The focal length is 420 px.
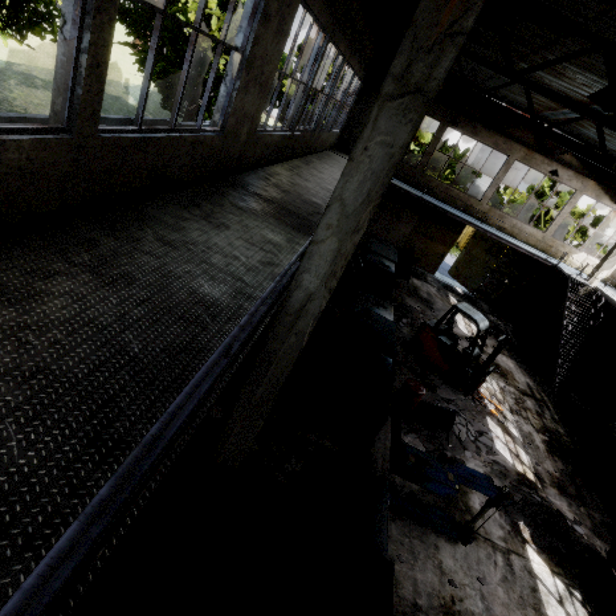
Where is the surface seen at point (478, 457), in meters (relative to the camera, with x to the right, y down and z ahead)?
(4.77, 4.25, 11.79)

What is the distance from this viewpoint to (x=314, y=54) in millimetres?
12430

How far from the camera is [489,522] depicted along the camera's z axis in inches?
380

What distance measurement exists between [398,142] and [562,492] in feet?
40.6

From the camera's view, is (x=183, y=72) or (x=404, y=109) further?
(x=183, y=72)

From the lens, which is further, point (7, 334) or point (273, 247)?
point (273, 247)

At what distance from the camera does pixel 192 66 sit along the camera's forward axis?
20645 mm

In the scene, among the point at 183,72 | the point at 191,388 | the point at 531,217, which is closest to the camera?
the point at 191,388

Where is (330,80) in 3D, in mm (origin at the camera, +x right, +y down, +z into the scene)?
(781, -8263, 16277)

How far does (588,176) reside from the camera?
2327cm

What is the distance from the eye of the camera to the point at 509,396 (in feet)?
53.5

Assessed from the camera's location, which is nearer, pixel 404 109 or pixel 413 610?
pixel 404 109

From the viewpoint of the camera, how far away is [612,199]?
23.9 meters

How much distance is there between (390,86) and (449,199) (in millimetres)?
22992

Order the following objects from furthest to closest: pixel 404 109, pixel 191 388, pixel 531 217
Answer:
1. pixel 531 217
2. pixel 404 109
3. pixel 191 388

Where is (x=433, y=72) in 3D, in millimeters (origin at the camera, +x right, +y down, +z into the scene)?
(1079, -2019, 3884)

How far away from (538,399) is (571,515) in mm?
6689

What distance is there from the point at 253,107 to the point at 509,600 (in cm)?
1100

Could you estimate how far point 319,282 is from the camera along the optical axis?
4.77m

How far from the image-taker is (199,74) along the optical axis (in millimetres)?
21211

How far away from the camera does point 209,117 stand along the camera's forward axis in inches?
887

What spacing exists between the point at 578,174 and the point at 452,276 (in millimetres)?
8669

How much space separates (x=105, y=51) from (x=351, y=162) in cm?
258
